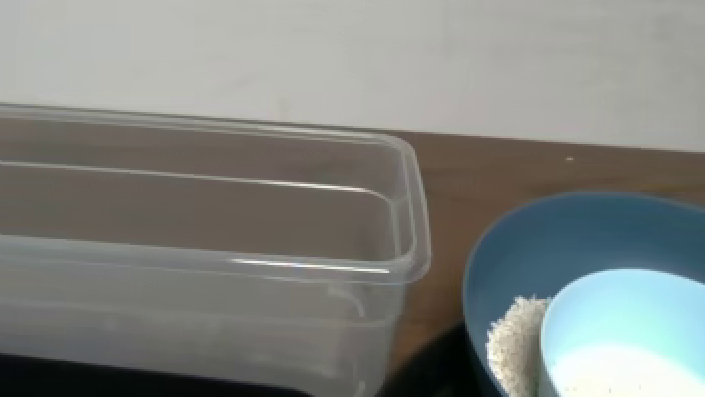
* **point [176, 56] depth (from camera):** 59.4 centimetres.
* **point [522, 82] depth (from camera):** 60.4 centimetres.
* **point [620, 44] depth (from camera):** 58.5 centimetres.
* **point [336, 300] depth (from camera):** 27.2 centimetres.
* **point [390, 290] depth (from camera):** 26.6 centimetres.
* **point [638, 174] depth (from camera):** 58.1 centimetres.
